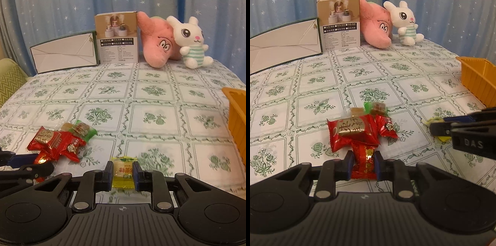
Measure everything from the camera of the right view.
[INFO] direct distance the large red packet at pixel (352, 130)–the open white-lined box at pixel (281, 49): 0.379 metres.
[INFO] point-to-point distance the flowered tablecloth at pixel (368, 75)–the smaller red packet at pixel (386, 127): 0.162 metres.
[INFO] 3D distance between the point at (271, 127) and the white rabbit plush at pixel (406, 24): 0.512 metres.
